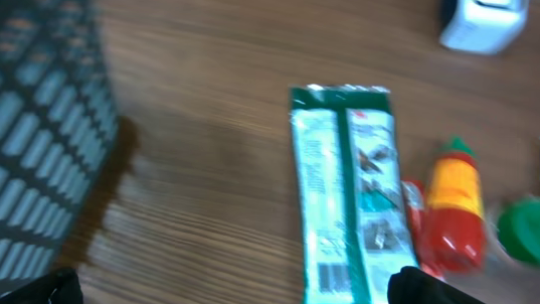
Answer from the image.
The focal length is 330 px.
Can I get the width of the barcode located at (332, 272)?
Approximately 3.2 cm
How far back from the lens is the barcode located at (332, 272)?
Approximately 34.8 cm
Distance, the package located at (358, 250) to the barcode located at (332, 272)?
Approximately 4.0 cm
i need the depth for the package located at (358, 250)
Approximately 36.1 cm
